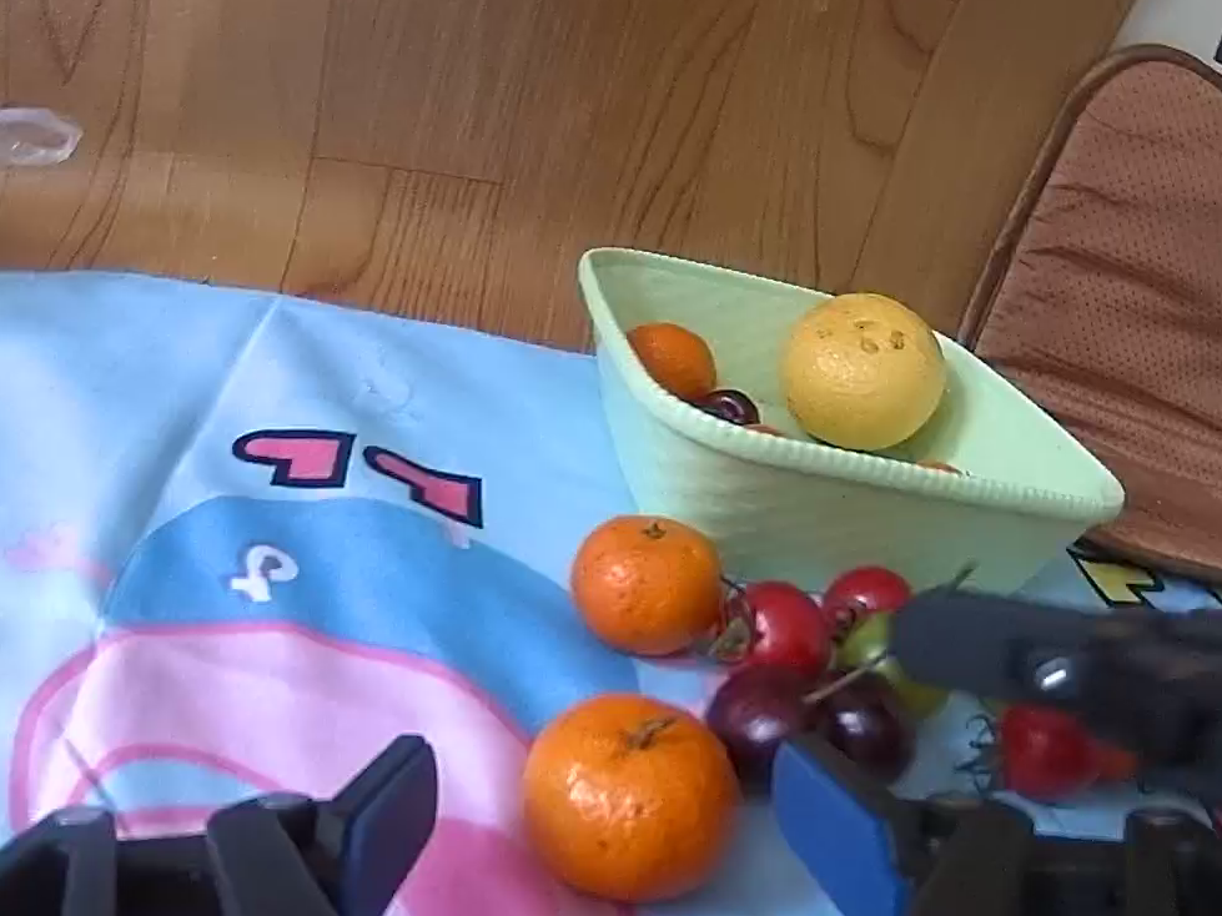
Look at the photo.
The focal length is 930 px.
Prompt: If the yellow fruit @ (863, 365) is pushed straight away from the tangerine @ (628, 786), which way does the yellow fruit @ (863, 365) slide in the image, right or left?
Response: Right.

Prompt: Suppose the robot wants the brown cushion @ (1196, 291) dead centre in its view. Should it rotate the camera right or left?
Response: Right.

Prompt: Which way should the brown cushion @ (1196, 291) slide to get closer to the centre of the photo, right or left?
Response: Left.

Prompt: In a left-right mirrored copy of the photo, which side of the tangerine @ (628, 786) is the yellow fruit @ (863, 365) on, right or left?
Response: Left.

